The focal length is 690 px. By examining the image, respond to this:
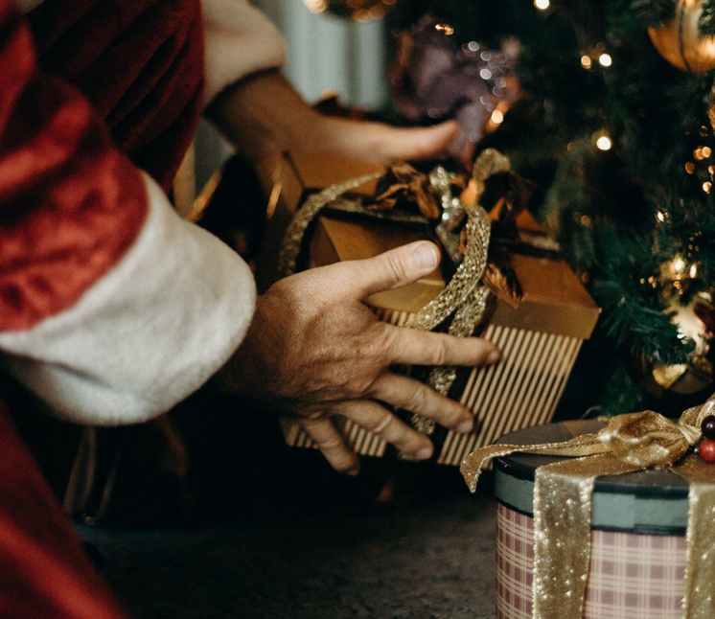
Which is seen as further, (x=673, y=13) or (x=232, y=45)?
(x=232, y=45)

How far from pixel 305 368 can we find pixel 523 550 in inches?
9.3

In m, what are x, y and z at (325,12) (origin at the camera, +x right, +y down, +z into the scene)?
(-0.06, -0.53, 1.23)

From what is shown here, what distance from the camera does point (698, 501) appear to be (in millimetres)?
416

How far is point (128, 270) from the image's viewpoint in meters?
0.38

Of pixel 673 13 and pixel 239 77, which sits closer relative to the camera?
pixel 673 13

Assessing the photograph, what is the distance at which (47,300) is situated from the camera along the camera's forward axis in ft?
1.23

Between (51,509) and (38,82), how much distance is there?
23cm

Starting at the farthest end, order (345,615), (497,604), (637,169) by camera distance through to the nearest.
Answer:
(637,169), (345,615), (497,604)

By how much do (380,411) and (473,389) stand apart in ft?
0.32

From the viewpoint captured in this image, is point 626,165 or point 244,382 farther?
point 626,165

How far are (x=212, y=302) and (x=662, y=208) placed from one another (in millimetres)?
477

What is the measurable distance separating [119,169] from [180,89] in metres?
0.30

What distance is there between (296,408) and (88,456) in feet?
1.06

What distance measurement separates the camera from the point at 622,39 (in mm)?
830

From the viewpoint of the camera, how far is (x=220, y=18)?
2.91 ft

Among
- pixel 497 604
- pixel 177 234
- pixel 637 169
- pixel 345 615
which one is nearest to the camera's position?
pixel 177 234

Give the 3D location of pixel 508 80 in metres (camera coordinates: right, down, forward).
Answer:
(0.22, -0.33, 1.01)

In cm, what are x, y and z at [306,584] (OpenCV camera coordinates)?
(-5, 27, 68)

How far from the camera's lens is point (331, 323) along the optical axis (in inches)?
23.4

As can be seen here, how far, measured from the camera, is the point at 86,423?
44 centimetres

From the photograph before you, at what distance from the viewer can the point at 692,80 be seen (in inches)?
27.3

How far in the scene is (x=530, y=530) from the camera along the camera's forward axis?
1.51 feet
